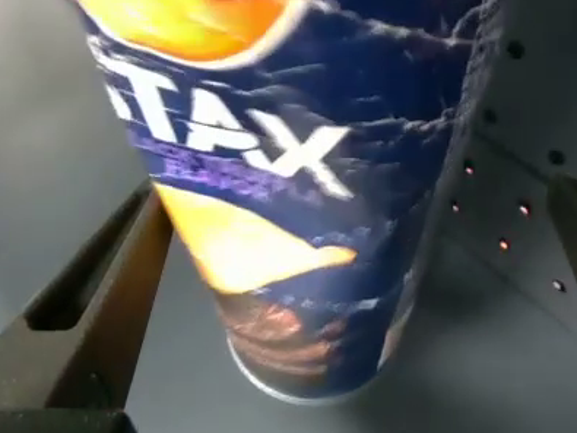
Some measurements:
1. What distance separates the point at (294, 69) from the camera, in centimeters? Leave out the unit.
6.8
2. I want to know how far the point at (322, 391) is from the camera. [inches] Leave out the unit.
6.8
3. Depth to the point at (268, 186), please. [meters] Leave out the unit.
0.085
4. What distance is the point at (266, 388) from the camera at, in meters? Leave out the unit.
0.180
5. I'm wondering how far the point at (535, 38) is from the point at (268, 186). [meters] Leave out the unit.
0.103
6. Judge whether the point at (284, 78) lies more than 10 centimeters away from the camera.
No.
